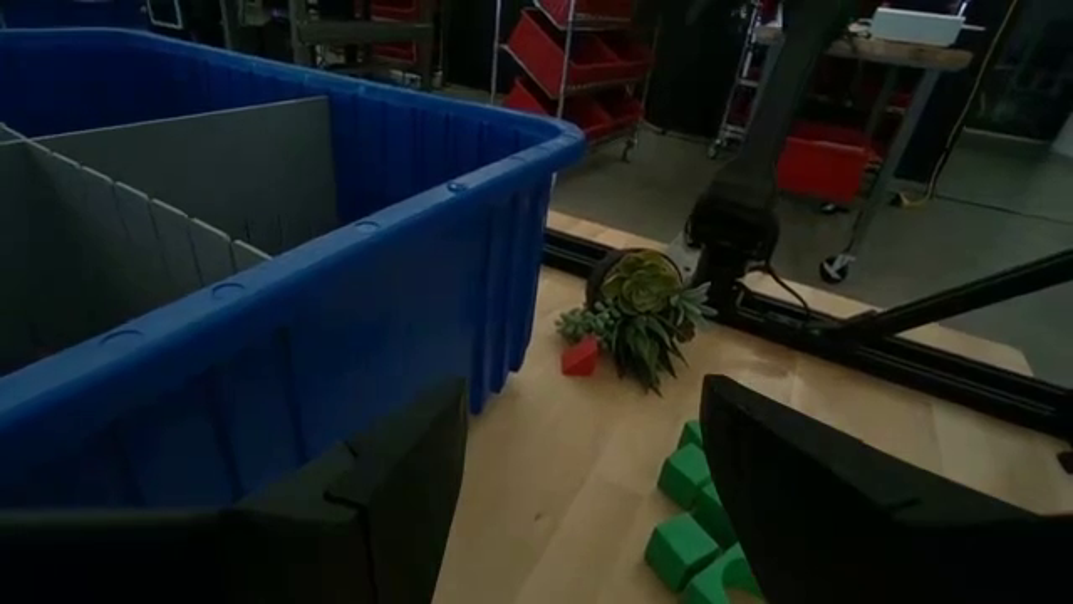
Question: To grasp the green block at pixel column 683, row 551, what opening width is needed?
(1) 0.8 inches (2) 1.1 inches (3) 0.5 inches (4) 1.5 inches
Answer: (4)

Question: camera to the plant at pixel column 642, row 317 distance pls
(1) 14.1 inches (2) 6.7 inches (3) 9.8 inches (4) 20.4 inches
Answer: (4)

Question: Depth-wise, the red block at pixel column 582, row 353 or the green block at pixel column 683, row 551: which comes first?
(1) the green block (2) the red block
Answer: (1)

